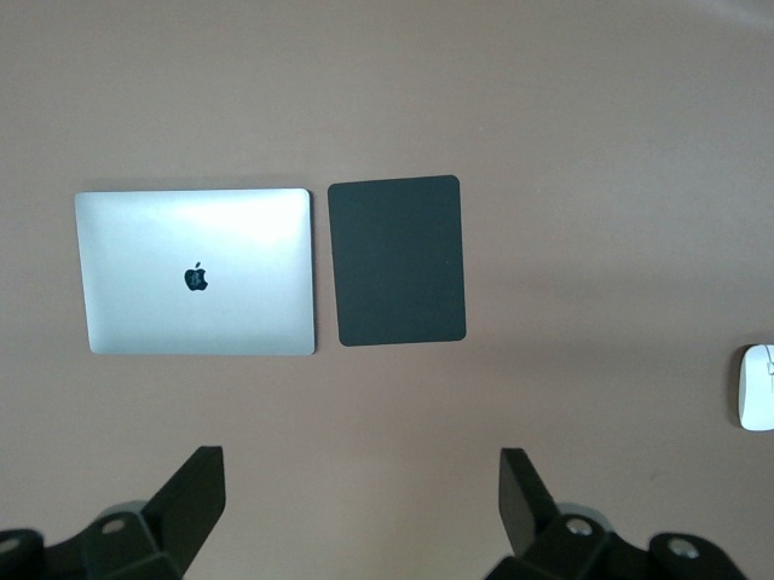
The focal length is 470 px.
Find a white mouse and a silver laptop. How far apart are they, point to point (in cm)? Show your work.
White mouse: pixel (756, 375), depth ≈ 57.4 cm
Silver laptop: pixel (195, 272), depth ≈ 60.3 cm
Offset in the image plane ≈ 71.5 cm
Depth offset = 60.3 − 57.4 = 2.9 cm
Distance = √(offset in the image plane² + depth offset²) = √(71.5² + 2.9²) = 71.6 cm
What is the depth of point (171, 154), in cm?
58.8
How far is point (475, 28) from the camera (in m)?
0.554
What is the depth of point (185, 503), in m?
0.122
